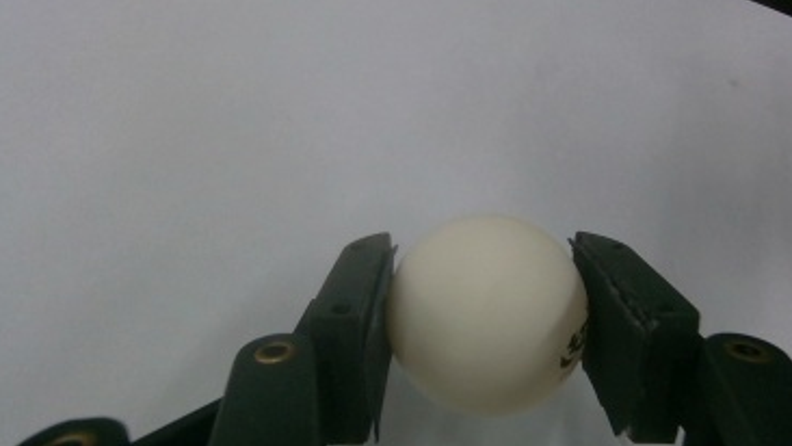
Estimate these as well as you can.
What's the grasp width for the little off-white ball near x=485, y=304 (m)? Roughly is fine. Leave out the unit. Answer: 0.03
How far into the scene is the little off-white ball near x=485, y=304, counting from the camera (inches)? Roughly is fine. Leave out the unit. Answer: 3
